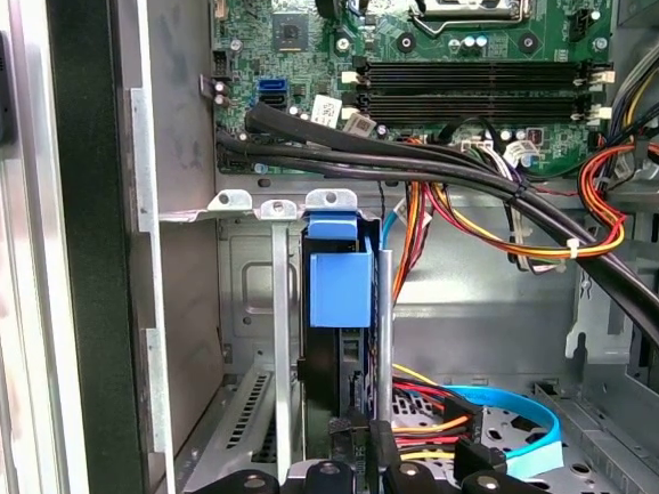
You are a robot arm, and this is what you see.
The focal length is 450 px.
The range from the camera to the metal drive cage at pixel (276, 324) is 16.0 cm.
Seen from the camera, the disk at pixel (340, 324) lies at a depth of 15.6 cm.
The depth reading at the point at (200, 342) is 26.1 cm.
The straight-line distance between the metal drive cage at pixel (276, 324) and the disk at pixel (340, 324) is 2.3 cm.
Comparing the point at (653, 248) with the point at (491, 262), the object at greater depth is the point at (491, 262).
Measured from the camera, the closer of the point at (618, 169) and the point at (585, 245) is the point at (585, 245).
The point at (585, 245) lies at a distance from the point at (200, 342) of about 20.9 cm.
